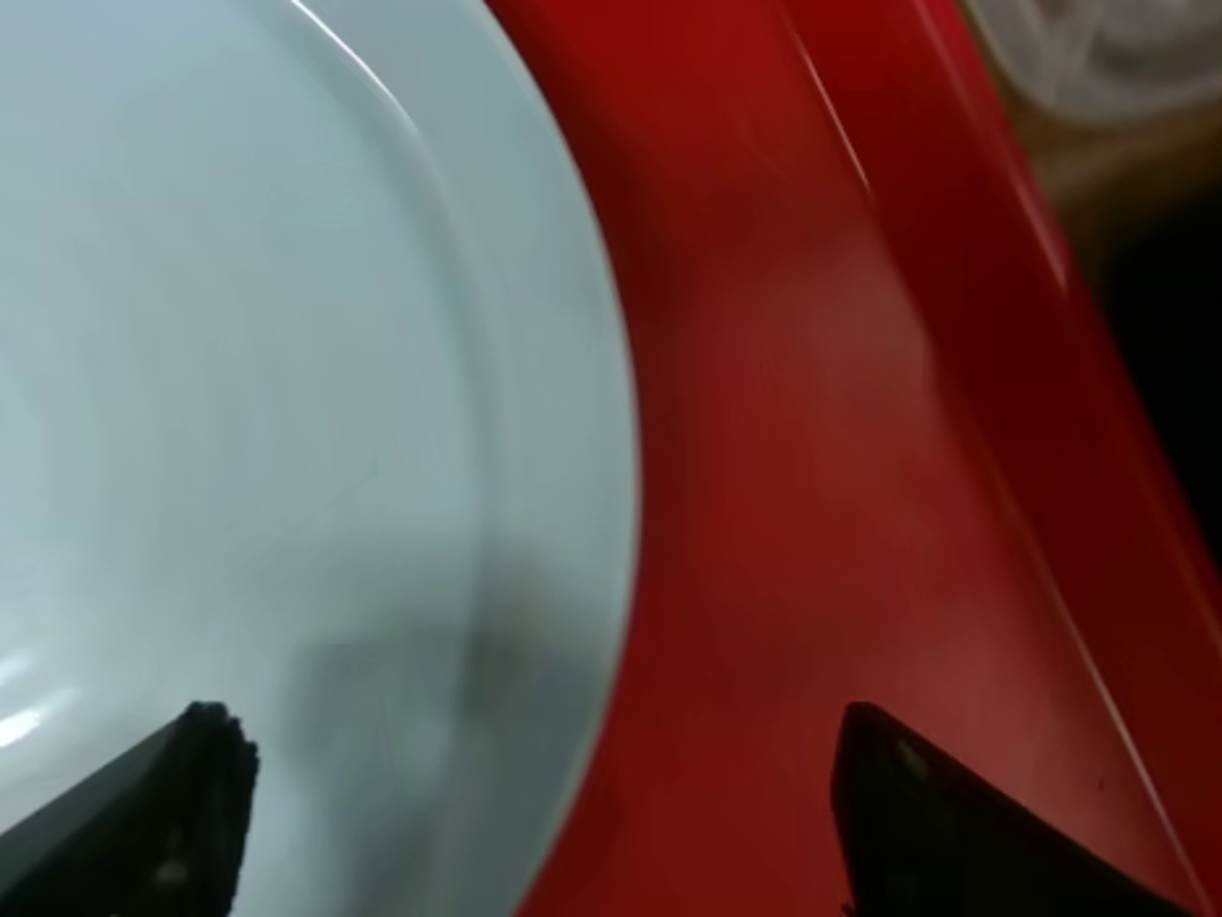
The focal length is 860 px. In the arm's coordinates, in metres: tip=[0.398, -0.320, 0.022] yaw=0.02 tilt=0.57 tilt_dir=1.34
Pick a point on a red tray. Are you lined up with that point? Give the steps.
Red tray: at (907, 487)
Going straight down, the gripper lands at: (511, 705)
Error right in the image ≈ 0.063 m
Error up in the image ≈ 0.032 m
Image right, in the arm's axes = (cos(yaw), sin(yaw)) = (cos(0.02), sin(0.02)) = (1.000, 0.020)
Image up, in the arm's axes = (-sin(yaw), cos(yaw)) = (-0.020, 1.000)
Move = error right * image right + error up * image up = 0.063 * (1.000, 0.020) + 0.032 * (-0.020, 1.000) = (0.062, 0.033) m
Goal = tip + move = (0.398, -0.320) + (0.062, 0.033) = (0.460, -0.287) m
Distance to move = sqrt(0.062^2 + 0.033^2) = 0.070 m
Lined up (within 0.02 m)? 0.070 >= 0.02, so no
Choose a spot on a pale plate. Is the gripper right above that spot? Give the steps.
Pale plate: at (166, 382)
Going straight down, the gripper lands at: (511, 705)
Error right in the image ≈ -0.048 m
Error up in the image ≈ 0.044 m
Image right, in the arm's axes = (cos(yaw), sin(yaw)) = (cos(0.02), sin(0.02)) = (1.000, 0.020)
Image up, in the arm's axes = (-sin(yaw), cos(yaw)) = (-0.020, 1.000)
Move = error right * image right + error up * image up = -0.048 * (1.000, 0.020) + 0.044 * (-0.020, 1.000) = (-0.049, 0.043) m
Goal = tip + move = (0.398, -0.320) + (-0.049, 0.043) = (0.349, -0.277) m
Distance to move = sqrt((-0.049)^2 + 0.043^2) = 0.065 m
Lined up (within 0.02 m)? 0.065 >= 0.02, so no
